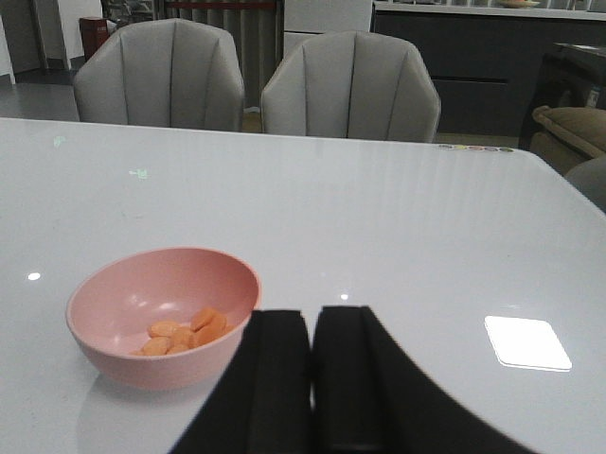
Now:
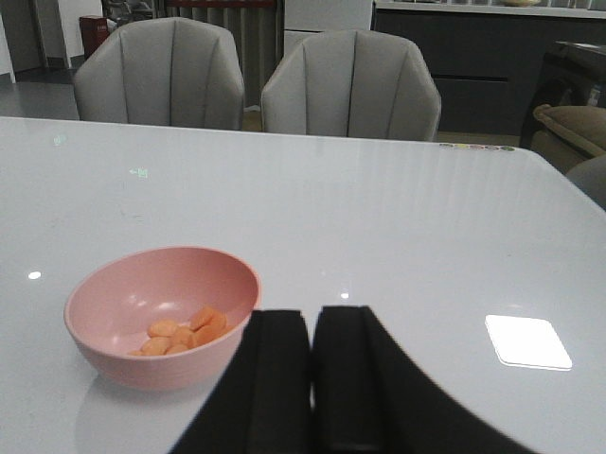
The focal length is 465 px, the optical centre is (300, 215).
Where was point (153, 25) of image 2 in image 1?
[154, 26]
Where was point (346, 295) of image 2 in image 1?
[345, 296]
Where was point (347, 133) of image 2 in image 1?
[346, 135]
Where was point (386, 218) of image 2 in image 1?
[386, 219]
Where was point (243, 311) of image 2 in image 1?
[244, 311]
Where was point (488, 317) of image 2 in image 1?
[487, 318]
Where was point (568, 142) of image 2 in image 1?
[567, 143]
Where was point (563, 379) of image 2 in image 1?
[562, 380]
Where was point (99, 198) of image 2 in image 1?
[100, 199]
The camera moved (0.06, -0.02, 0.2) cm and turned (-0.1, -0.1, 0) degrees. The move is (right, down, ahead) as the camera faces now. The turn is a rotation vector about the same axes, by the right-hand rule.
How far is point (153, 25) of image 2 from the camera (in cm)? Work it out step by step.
Match in image 1: (154, 26)
Lens distortion: small
Corrected for the turn = (154, 26) rotated by (0.1, 0.1, 0) degrees = (155, 25)
Disparity in x = 155 − 153 = 2 px, too small to triangulate
Estimated depth ≈ 136.1 cm
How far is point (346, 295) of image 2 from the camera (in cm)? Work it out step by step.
Match in image 1: (345, 296)
Lens distortion: small
Corrected for the turn = (345, 296) rotated by (0.1, 0.1, 0) degrees = (346, 295)
Disparity in x = 346 − 346 = 0 px, too small to triangulate
Estimated depth ≈ 44.0 cm
